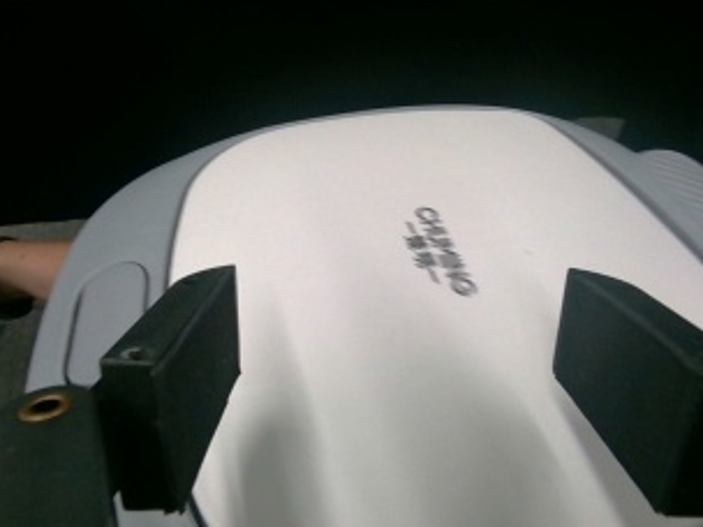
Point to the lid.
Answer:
[380,331]

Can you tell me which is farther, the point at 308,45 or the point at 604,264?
the point at 308,45

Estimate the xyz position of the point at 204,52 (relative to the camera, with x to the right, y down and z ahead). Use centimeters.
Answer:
(-29.9, -43.1, 101.7)

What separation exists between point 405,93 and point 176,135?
1.830ft

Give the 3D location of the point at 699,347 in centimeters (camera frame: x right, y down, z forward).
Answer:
(4.8, 1.2, 6.9)

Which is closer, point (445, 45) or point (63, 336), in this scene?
point (63, 336)

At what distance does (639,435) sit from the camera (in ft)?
0.249

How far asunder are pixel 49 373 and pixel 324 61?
108.5 centimetres

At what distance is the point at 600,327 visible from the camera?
85mm

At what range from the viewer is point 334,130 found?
0.206 metres

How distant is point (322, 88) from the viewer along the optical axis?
1.148 m

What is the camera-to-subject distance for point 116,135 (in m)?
1.093

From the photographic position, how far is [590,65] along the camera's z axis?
142.4cm

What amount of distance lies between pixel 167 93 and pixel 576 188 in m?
1.054

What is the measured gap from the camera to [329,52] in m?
1.097

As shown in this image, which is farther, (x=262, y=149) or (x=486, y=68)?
(x=486, y=68)

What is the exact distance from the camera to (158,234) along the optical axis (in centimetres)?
16.3

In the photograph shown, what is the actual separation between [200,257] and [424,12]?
3.668 ft
